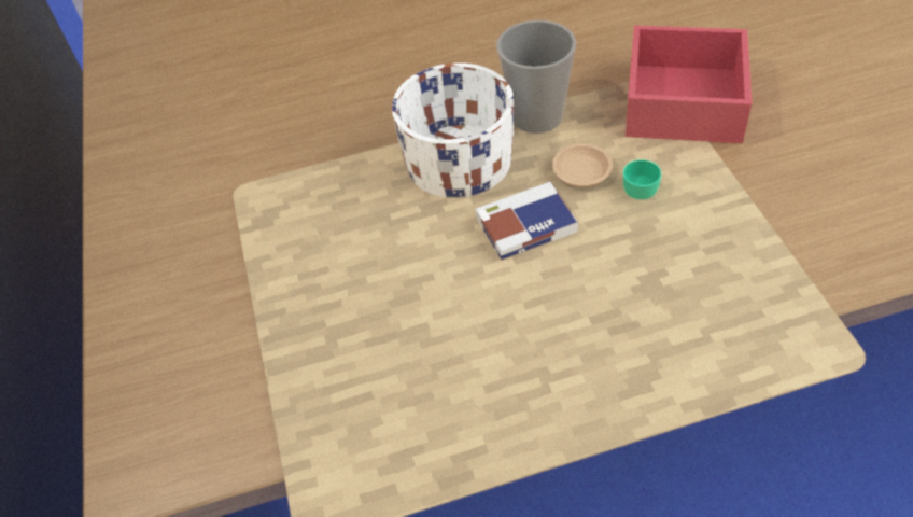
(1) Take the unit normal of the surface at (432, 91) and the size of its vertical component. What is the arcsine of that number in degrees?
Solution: approx. 2°
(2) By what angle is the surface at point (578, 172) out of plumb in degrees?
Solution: approx. 90°
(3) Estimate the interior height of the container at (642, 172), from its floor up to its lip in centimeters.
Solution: approx. 1.8 centimeters
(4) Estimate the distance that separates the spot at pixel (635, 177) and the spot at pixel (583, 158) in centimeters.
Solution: approx. 5.5 centimeters
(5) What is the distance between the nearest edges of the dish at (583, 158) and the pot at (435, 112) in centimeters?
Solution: approx. 4.1 centimeters
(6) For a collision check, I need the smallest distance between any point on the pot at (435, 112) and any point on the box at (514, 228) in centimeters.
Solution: approx. 2.7 centimeters
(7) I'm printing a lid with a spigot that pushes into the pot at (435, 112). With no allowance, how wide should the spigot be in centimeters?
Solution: approx. 10.4 centimeters
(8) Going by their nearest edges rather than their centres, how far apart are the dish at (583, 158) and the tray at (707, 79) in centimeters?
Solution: approx. 3.6 centimeters
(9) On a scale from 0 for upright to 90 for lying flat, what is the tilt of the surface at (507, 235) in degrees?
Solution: approx. 90°
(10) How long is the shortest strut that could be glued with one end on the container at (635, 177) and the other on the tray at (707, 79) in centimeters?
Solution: approx. 5.2 centimeters
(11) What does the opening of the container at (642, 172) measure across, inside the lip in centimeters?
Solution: approx. 3.3 centimeters
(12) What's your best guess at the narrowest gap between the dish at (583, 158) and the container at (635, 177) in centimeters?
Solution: approx. 1.3 centimeters
